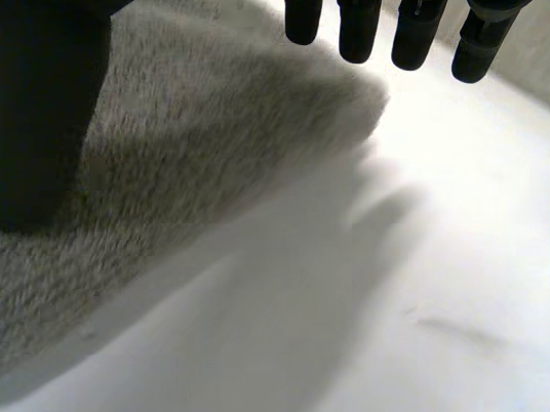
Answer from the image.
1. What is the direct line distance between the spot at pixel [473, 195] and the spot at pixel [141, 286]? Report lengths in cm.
21.2 centimetres
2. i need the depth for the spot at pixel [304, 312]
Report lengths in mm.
146 millimetres
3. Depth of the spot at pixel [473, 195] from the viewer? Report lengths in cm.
25.6 centimetres
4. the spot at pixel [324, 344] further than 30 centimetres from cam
nope
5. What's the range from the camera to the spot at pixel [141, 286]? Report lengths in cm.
13.6 centimetres
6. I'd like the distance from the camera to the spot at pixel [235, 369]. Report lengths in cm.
12.3 centimetres
